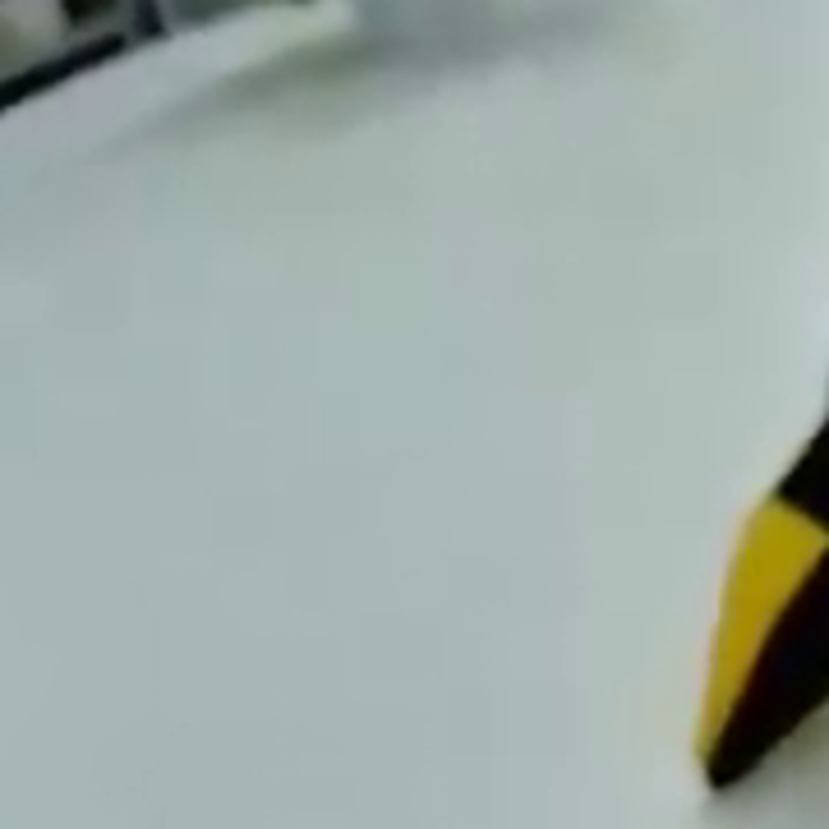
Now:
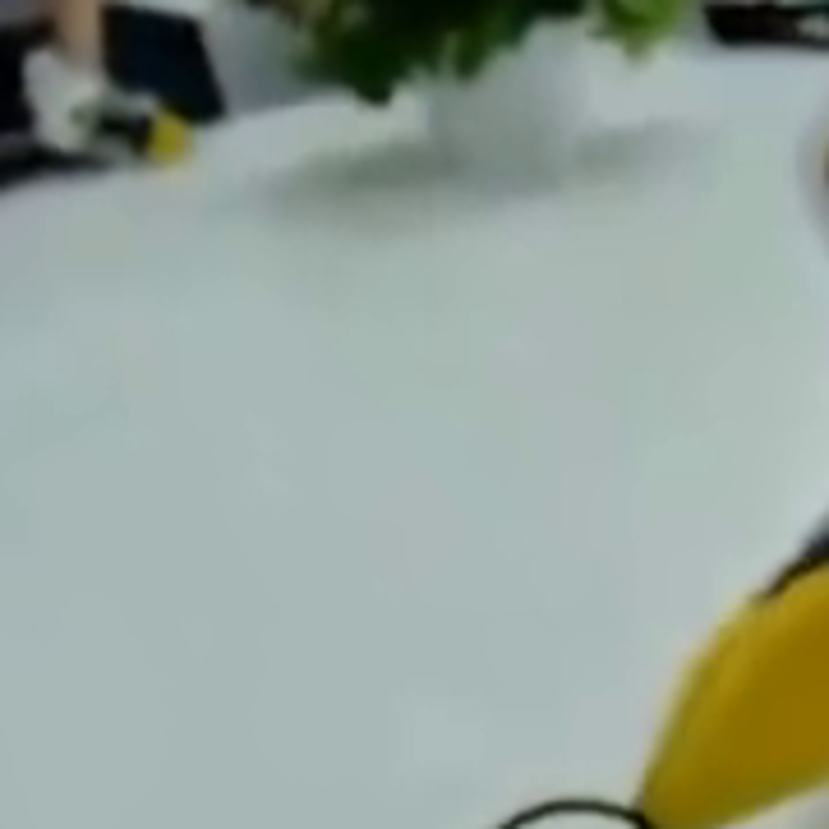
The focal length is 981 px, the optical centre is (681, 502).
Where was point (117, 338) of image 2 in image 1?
[46, 276]
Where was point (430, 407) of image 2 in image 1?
[394, 294]
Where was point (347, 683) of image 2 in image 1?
[334, 624]
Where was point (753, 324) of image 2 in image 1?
[740, 169]
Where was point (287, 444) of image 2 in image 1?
[238, 356]
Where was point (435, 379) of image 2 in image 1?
[396, 264]
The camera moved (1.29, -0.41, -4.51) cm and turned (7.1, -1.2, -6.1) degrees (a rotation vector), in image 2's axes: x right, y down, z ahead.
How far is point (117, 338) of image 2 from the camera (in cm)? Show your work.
Same point in image 1: (46, 276)
Lens distortion: too large to triangulate
Depth ≈ 47.4 cm
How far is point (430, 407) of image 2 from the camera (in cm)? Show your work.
Same point in image 1: (394, 294)
Lens distortion: too large to triangulate
Depth ≈ 39.6 cm
